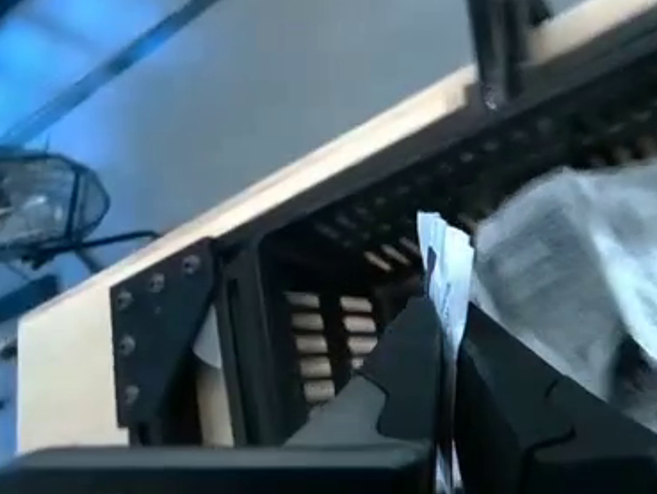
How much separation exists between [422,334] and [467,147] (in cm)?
8.7

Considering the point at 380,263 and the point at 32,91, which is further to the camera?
the point at 32,91

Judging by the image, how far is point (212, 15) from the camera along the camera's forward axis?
1.685 meters

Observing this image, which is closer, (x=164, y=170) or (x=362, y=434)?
(x=362, y=434)

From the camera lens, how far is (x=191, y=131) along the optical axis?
63.77 inches

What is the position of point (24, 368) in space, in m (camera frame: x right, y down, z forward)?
(-0.161, 0.064, 0.327)

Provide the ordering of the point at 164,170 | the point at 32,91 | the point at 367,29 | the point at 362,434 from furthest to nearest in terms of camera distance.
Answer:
the point at 32,91 > the point at 164,170 > the point at 367,29 > the point at 362,434

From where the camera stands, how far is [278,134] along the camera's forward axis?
1401mm

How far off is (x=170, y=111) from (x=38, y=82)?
0.903 meters

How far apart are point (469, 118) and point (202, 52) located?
1.647 meters

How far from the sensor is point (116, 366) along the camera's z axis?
244 mm

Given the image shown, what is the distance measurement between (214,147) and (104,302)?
1.289 metres

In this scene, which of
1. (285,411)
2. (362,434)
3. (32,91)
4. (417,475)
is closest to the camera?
(417,475)

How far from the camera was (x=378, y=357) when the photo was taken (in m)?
0.081

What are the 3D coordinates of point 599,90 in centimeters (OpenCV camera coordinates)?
(7.1, -4.1, 14.4)

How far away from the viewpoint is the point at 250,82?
4.977ft

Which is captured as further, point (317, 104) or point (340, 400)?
point (317, 104)

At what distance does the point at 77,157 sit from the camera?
6.471 ft

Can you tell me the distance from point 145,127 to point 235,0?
1.496 ft

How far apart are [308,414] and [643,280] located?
4.62 inches

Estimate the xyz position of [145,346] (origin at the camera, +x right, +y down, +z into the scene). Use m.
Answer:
(-0.071, 0.039, 0.236)

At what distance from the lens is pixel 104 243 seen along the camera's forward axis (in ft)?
5.605

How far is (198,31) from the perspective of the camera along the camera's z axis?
1711 millimetres
